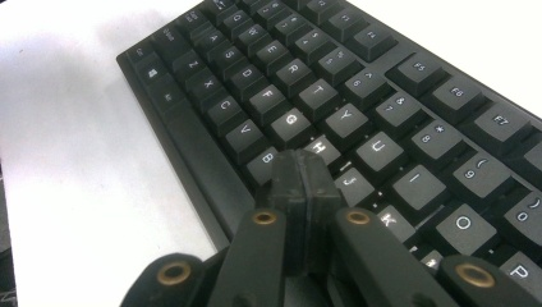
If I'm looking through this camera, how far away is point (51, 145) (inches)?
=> Around 6.8 inches.
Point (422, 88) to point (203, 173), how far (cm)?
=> Around 10.1 centimeters.
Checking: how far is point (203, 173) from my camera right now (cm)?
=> Around 12.3 centimeters.
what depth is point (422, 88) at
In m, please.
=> Around 0.118 meters.
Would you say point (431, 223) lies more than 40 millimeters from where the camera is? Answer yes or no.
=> Yes.
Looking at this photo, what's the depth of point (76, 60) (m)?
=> Around 0.207 meters.
